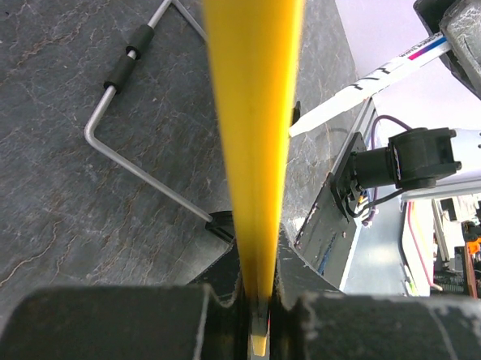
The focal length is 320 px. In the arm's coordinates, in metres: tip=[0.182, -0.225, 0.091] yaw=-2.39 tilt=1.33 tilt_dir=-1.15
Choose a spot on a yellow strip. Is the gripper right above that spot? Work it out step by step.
Yellow strip: at (253, 30)
Where the gripper would land: (146, 246)
Gap right in the picture ≈ -0.094 m (measured parallel to the ground, though from here the point appears right of the landing spot)
Gap up in the picture ≈ 0.003 m
Picture right, in the arm's axes = (cos(yaw), sin(yaw)) = (cos(-2.39), sin(-2.39)) = (-0.731, -0.683)
Picture up, in the arm's axes = (-sin(yaw), cos(yaw)) = (0.683, -0.731)
Move = gap right × picture right + gap up × picture up = -0.094 × (-0.731, -0.683) + 0.003 × (0.683, -0.731) = (0.071, 0.062) m
New position = tip + move = (0.182, -0.225) + (0.071, 0.062) = (0.253, -0.163) m
Distance to move = √(0.071² + 0.062²) = 0.094 m
Lined up (within 0.02 m)? 0.094 ≥ 0.02, so no
